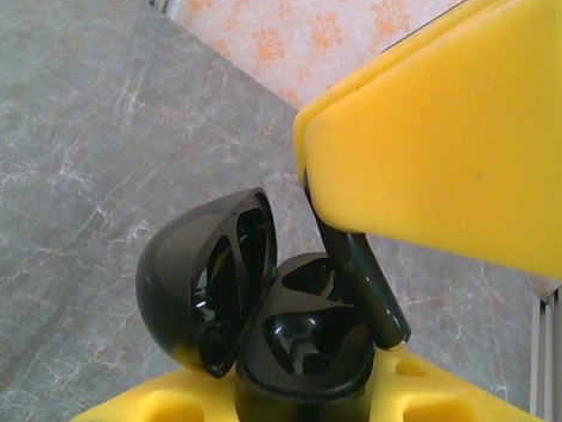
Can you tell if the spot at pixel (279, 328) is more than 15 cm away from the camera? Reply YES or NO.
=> NO.
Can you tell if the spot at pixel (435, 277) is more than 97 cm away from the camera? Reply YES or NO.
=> NO.
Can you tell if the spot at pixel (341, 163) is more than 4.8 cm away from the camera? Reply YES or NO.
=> YES.
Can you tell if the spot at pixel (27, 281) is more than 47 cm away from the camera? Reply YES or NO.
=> NO.
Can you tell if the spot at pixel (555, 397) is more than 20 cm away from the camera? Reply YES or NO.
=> YES.
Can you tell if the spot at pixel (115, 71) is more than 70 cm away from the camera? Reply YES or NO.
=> NO.
